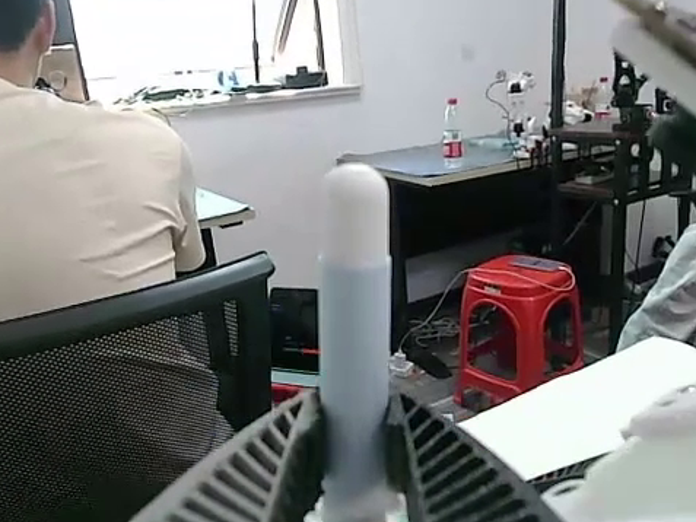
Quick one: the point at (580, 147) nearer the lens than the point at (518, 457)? No.
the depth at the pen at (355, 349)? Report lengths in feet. 0.4
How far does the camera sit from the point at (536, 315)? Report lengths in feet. 6.7
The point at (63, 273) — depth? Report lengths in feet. 2.3
